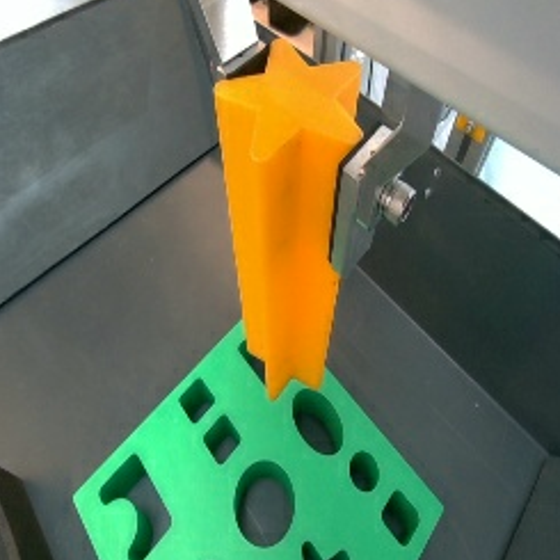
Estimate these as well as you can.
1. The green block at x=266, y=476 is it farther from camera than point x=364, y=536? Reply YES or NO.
YES.
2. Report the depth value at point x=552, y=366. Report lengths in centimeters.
~33.9 centimeters.
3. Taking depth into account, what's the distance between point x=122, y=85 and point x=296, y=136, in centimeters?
~46.3 centimeters.
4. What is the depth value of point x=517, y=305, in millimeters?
~340 millimeters.
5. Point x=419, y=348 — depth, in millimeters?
~429 millimeters.
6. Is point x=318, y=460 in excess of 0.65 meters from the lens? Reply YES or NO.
NO.
